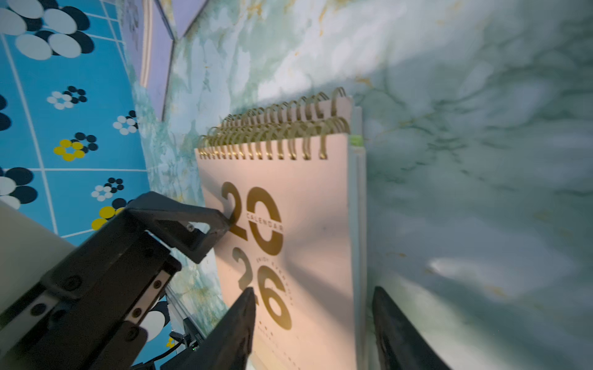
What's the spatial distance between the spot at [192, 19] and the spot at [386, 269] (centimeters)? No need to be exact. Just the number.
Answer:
28
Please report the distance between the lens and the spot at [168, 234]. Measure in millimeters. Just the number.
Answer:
163
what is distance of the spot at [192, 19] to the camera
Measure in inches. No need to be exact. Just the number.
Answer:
9
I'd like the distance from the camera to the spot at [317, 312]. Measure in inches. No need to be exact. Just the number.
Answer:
4
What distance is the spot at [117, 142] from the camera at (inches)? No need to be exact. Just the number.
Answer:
21
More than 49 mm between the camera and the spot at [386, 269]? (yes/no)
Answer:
Yes.
